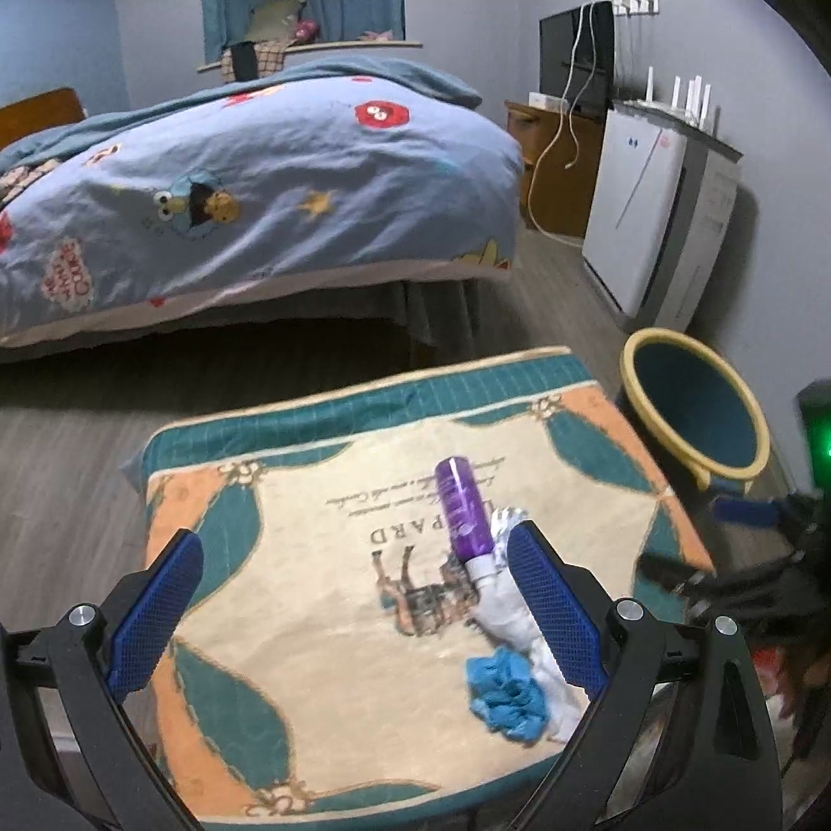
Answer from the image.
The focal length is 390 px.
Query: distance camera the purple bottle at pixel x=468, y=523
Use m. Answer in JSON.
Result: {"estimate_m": 0.299}
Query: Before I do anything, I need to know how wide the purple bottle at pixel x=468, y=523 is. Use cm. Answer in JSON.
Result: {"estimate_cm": 3.3}
